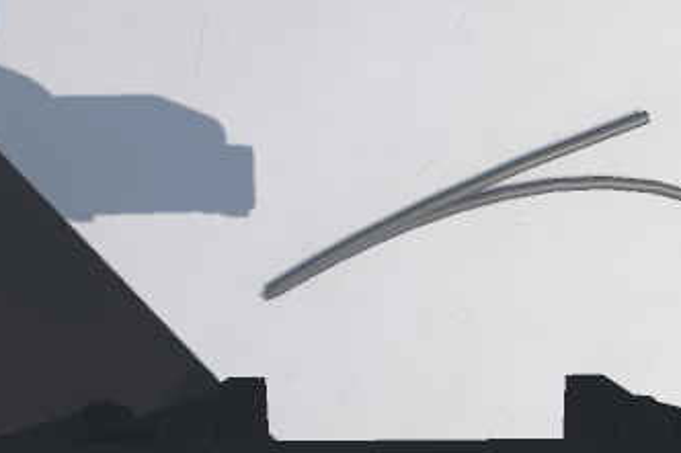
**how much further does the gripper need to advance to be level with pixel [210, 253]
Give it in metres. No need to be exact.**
0.18 metres.

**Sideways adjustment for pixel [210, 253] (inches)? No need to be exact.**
4 inches to the left.

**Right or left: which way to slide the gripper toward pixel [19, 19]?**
Left.

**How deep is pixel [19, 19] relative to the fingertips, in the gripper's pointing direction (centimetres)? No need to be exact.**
16 centimetres.

